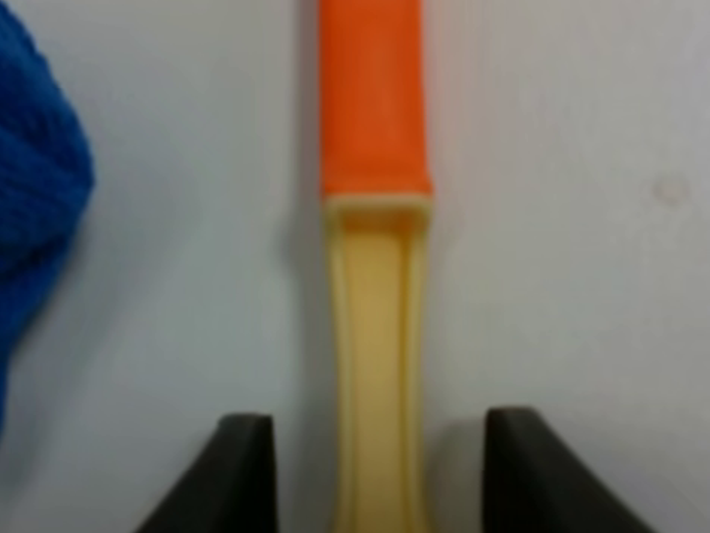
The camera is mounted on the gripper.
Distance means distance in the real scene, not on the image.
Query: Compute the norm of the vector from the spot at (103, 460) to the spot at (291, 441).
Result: 2.7 cm.
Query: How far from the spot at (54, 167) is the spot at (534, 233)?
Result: 6.5 cm.
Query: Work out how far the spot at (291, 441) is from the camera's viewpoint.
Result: 12.7 cm.
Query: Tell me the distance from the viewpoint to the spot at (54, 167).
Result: 10.9 cm.
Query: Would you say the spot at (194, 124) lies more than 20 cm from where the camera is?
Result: No.
